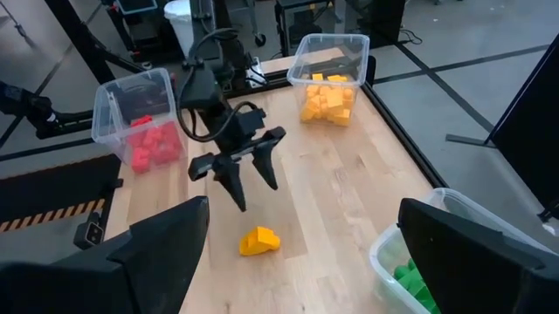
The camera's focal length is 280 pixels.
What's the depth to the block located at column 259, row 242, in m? 0.51 m
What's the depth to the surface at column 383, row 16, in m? 2.57 m
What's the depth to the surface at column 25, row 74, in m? 3.07 m
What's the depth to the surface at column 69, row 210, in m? 1.73 m
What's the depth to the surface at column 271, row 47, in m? 2.91 m
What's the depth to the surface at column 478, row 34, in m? 2.70 m
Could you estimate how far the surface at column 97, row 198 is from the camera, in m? 1.78 m
